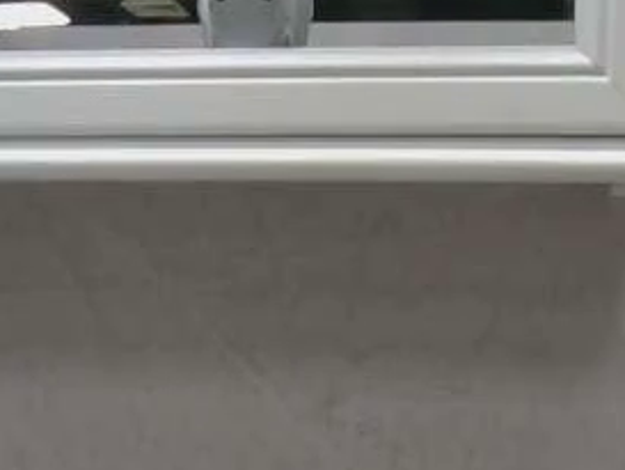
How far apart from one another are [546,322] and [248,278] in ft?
0.693

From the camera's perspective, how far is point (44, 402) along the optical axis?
66.6cm

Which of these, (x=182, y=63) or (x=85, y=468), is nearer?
(x=182, y=63)

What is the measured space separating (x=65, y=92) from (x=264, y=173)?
125mm

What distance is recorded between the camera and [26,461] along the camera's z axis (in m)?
0.667

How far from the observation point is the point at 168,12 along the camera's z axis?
581 millimetres

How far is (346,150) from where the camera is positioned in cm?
52.0

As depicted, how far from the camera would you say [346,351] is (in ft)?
2.064

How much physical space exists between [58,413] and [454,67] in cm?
37.9

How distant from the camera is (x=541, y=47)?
513 millimetres

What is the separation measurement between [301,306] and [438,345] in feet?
0.330

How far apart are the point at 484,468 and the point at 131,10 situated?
1.242ft

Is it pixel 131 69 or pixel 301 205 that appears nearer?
pixel 131 69

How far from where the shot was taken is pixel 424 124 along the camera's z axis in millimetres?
514

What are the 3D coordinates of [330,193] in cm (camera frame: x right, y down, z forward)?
(1.4, -2.7, 63.6)

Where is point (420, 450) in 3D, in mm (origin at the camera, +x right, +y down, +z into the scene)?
(76, 152, 617)

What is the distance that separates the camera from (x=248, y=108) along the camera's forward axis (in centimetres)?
53.1

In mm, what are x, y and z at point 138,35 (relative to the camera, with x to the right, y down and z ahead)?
(-105, -120, 585)

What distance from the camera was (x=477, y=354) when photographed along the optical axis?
0.614m

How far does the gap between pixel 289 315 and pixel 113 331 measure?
0.130 metres
